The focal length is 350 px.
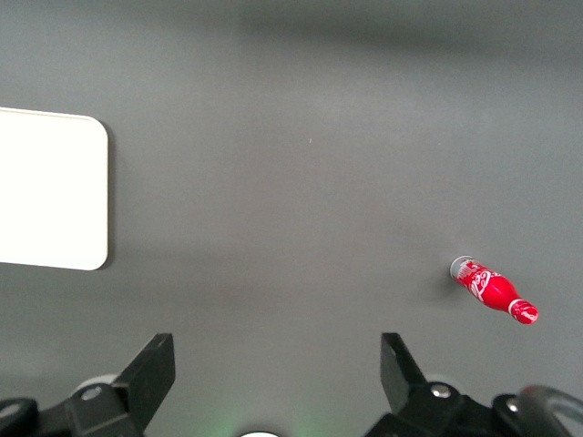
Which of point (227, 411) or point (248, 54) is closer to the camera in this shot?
point (248, 54)

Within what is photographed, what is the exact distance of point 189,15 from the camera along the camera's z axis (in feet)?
1.81

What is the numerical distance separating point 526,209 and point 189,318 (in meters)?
0.64

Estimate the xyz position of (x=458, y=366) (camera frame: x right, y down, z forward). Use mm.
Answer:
(315, 286, 674)

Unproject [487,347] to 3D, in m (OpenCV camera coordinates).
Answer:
(0.369, 0.246, 0.667)

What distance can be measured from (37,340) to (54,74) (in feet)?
1.57

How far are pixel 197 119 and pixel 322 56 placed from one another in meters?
0.23

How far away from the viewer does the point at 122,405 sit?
9.6 centimetres

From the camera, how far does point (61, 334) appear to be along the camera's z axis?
644 millimetres

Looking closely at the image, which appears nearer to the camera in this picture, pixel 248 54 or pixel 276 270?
pixel 248 54

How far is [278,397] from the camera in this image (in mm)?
678

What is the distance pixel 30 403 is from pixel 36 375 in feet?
2.44

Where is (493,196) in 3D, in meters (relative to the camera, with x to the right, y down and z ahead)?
(0.348, -0.040, 0.614)

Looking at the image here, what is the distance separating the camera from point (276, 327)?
0.65 m

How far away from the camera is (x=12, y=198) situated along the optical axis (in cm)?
59.2

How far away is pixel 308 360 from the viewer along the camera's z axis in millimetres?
665

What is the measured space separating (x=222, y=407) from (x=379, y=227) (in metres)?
0.46

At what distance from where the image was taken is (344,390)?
67.9 cm

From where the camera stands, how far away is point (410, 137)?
592mm

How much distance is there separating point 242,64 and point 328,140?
18.6cm
